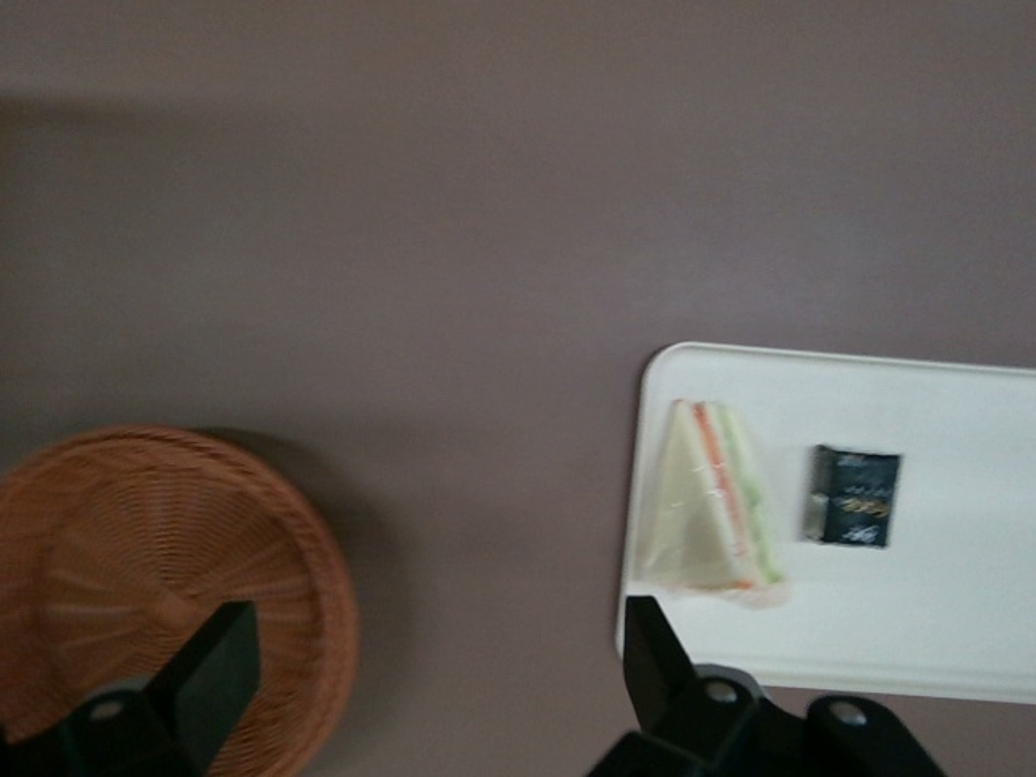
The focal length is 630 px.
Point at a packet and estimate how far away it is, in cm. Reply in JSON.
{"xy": [853, 496], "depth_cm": 47.2}
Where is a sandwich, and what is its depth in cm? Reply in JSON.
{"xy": [713, 522], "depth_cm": 49.2}
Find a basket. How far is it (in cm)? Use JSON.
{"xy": [114, 551], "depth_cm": 47.8}
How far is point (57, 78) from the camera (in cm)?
46.0
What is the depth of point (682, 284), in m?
0.479
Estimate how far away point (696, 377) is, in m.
0.483
